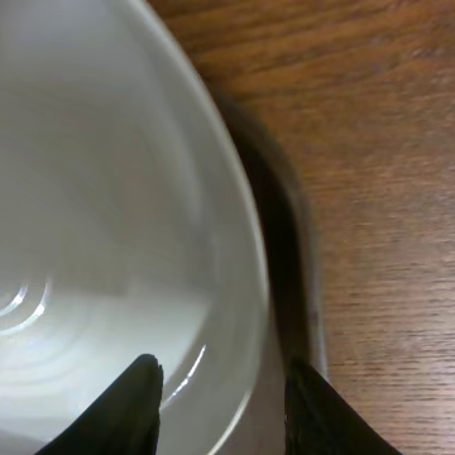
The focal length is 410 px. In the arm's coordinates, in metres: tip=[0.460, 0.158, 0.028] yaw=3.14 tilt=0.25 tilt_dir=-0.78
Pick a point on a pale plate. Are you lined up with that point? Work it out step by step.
Pale plate: at (9, 215)
Where the gripper would land: (235, 321)
Error right in the picture: about -0.074 m
Error up in the picture: about 0.028 m
Picture right, in the arm's axes = (cos(yaw), sin(yaw)) = (cos(3.14), sin(3.14)) = (-1.000, 0.002)
Picture up, in the arm's axes = (-sin(yaw), cos(yaw)) = (-0.002, -1.000)
Move = error right * picture right + error up * picture up = -0.074 * (-1.000, 0.002) + 0.028 * (-0.002, -1.000) = (0.074, -0.028) m
Target = tip + move = (0.460, 0.158) + (0.074, -0.028) = (0.534, 0.130) m
Distance to move = sqrt(0.074^2 + (-0.028)^2) = 0.079 m
Lined up (within 0.02 m)? 0.079 >= 0.02, so no
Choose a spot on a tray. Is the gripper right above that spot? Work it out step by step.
Tray: at (292, 291)
Where the gripper would land: (235, 321)
Error right in the picture: about 0.016 m
Error up in the picture: about 0.010 m
Picture right, in the arm's axes = (cos(yaw), sin(yaw)) = (cos(3.14), sin(3.14)) = (-1.000, 0.002)
Picture up, in the arm's axes = (-sin(yaw), cos(yaw)) = (-0.002, -1.000)
Move = error right * picture right + error up * picture up = 0.016 * (-1.000, 0.002) + 0.010 * (-0.002, -1.000) = (-0.016, -0.010) m
Target = tip + move = (0.460, 0.158) + (-0.016, -0.010) = (0.444, 0.148) m
Distance to move = sqrt((-0.016)^2 + (-0.010)^2) = 0.019 m
Lined up (within 0.02 m)? 0.019 < 0.02, so yes
